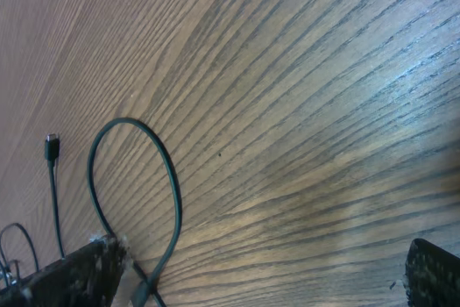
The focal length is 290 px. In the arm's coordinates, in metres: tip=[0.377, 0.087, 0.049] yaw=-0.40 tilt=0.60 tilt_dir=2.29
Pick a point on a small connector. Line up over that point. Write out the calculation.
Small connector: pixel (51, 141)
Going straight down, the gripper lands at: (330, 199)
Gap right in the picture ≈ -0.315 m
Gap up in the picture ≈ 0.003 m
Picture right, in the arm's axes = (cos(yaw), sin(yaw)) = (cos(-0.40), sin(-0.40)) = (0.921, -0.389)
Picture up, in the arm's axes = (-sin(yaw), cos(yaw)) = (0.389, 0.921)
Move = gap right × picture right + gap up × picture up = -0.315 × (0.921, -0.389) + 0.003 × (0.389, 0.921) = (-0.289, 0.125) m
New position = tip + move = (0.377, 0.087) + (-0.289, 0.125) = (0.088, 0.212) m
Length of the move = √((-0.289)² + 0.125²) = 0.315 m
Lined up before the move (within 0.02 m)? 0.315 ≥ 0.02, so no
